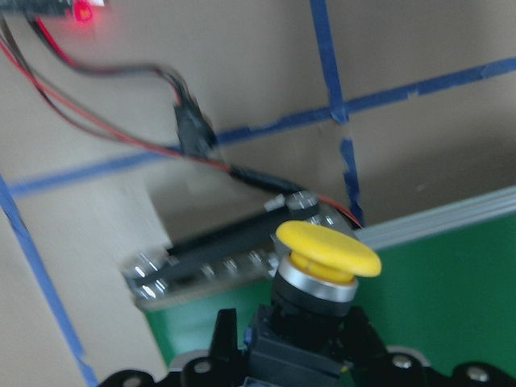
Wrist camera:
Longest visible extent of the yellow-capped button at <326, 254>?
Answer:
I'd say 0.040 meters.
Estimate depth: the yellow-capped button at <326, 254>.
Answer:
The depth is 0.132 meters.
